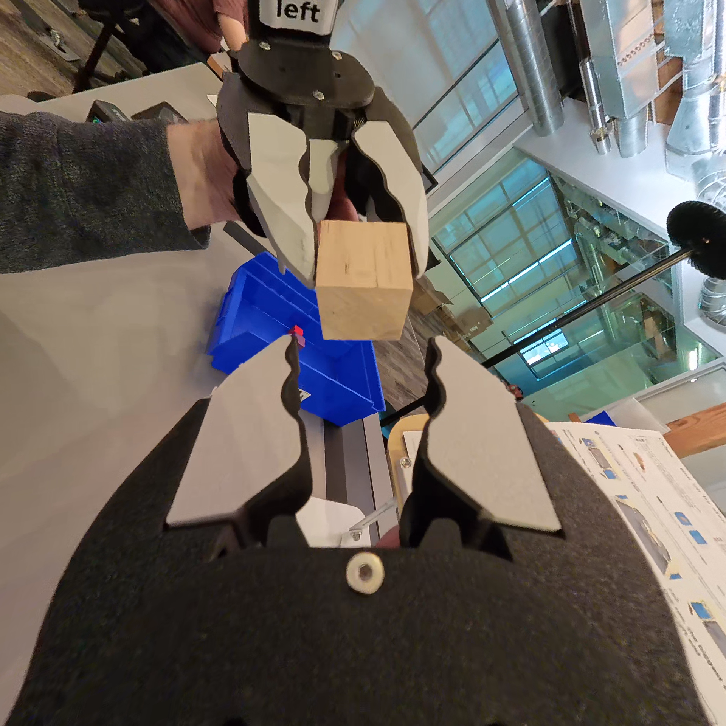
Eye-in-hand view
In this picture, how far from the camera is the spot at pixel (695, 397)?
About 298 centimeters.
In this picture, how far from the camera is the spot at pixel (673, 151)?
About 252 centimeters.
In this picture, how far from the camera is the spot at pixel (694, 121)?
About 223 centimeters.
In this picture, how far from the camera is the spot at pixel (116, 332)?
About 36 centimeters.
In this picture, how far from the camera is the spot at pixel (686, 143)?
About 237 centimeters.
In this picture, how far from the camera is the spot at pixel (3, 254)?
About 22 centimeters.
